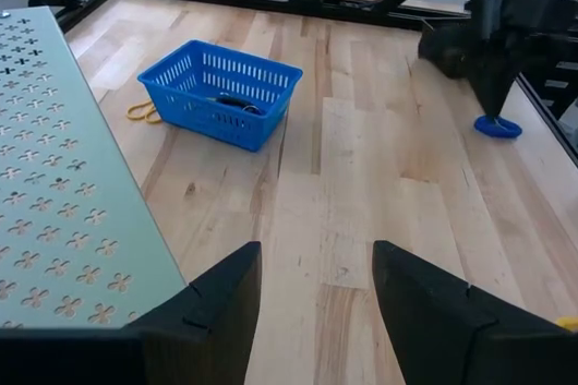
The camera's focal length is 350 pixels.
How far are the pincers' tips from the blue bin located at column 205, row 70 (mm)? Digits only.
Answer: 397
